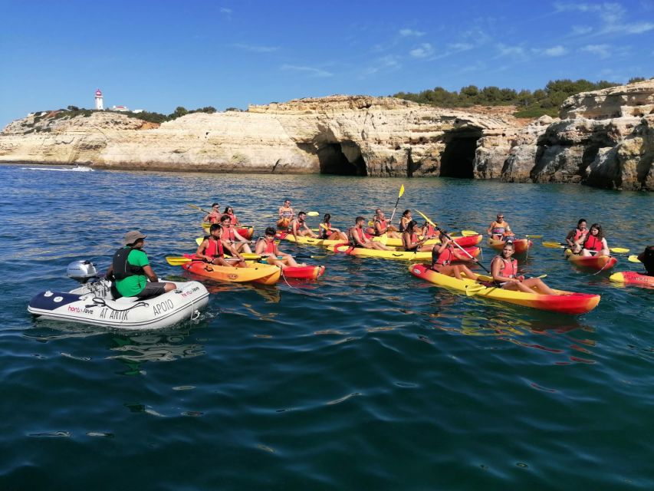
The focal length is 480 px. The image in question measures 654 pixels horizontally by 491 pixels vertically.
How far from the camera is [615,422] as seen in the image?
4.96 meters

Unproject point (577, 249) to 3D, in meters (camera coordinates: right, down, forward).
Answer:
(6.63, 0.11, 12.62)

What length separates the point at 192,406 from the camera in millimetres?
5164

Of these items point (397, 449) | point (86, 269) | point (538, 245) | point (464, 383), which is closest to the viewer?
point (397, 449)

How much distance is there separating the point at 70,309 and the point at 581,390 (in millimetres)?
7238

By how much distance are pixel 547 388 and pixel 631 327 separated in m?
3.20

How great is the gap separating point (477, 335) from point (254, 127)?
151 ft

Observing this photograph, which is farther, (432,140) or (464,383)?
(432,140)

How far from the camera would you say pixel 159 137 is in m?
51.5

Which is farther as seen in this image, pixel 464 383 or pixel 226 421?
pixel 464 383

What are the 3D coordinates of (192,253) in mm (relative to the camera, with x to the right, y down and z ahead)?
(-3800, 227, 13430)

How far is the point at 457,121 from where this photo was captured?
139 feet

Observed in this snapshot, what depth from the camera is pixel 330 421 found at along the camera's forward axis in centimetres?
486

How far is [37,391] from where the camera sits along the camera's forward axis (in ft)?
18.2

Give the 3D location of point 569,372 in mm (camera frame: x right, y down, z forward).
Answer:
(3103, 1625, 6109)

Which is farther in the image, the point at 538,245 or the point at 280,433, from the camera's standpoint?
the point at 538,245

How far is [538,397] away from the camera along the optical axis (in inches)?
215

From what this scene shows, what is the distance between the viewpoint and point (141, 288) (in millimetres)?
7457

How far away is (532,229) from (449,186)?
60.5 feet

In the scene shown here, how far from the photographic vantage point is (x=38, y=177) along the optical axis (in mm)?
39938

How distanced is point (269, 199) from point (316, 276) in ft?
58.7

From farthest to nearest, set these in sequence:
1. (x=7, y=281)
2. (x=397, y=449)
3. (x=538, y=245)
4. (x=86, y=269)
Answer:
(x=538, y=245) > (x=7, y=281) > (x=86, y=269) > (x=397, y=449)

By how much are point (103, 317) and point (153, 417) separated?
283 centimetres
